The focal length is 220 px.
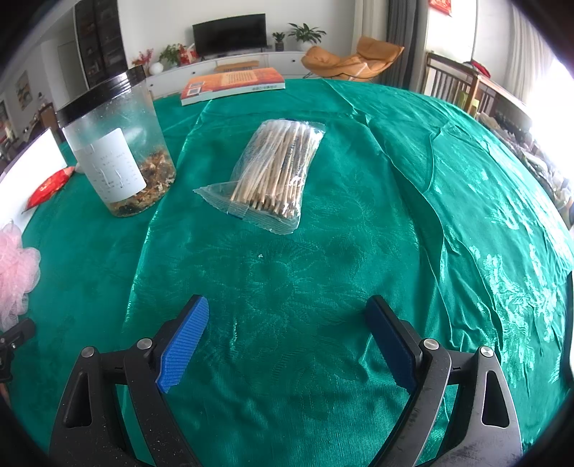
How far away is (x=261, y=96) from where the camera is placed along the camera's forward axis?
356 mm

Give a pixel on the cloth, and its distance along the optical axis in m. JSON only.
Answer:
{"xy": [359, 215], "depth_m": 0.167}

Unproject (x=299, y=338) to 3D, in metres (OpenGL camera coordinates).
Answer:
(0.008, -0.055, -0.113)

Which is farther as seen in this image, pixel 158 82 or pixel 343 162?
pixel 158 82

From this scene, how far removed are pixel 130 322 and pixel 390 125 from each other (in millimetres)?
384

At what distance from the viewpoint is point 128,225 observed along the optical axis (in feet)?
0.55

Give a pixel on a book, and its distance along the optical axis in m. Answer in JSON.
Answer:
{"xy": [233, 84], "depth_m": 0.366}

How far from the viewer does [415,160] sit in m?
0.21

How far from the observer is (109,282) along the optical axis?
0.13 meters

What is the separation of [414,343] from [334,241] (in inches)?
3.65

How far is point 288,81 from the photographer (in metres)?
0.43

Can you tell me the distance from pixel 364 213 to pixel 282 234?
6.8cm

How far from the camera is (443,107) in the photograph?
406mm

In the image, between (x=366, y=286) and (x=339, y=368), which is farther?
(x=366, y=286)

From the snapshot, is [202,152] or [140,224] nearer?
[140,224]

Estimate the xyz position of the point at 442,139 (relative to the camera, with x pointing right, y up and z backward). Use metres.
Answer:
(0.258, 0.159, -0.266)

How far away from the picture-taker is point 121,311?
0.388 feet

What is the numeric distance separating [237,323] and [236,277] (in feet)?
0.10

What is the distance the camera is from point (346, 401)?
0.290ft
